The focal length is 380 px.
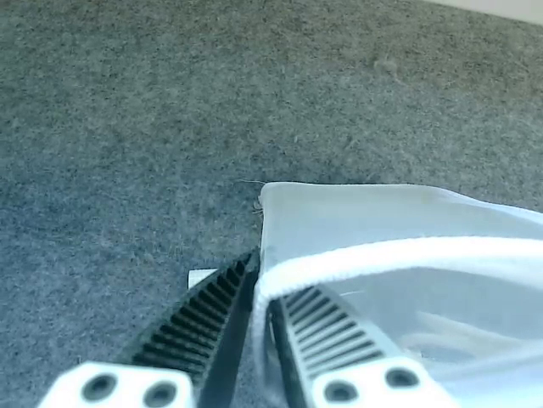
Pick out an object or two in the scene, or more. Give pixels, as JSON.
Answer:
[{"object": "pouch", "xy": [382, 226]}]

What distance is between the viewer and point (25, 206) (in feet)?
0.814

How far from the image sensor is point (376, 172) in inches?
11.61

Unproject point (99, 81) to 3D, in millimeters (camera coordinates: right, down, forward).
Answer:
(-127, -88, 283)

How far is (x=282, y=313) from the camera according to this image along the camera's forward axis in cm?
10.6

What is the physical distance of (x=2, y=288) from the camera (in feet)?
0.762

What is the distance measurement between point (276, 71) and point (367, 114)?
8.2cm

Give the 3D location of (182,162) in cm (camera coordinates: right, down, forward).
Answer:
(-6.4, -2.7, 27.3)

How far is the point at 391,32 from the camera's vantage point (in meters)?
0.343

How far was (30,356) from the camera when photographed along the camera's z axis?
0.735ft

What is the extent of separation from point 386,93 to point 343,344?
0.891 feet

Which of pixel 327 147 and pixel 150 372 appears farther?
pixel 327 147

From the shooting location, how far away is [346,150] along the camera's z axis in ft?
0.974

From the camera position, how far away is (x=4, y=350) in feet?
0.731

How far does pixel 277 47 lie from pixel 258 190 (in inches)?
5.02

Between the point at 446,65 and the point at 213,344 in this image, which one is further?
the point at 446,65

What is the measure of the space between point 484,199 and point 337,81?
150mm
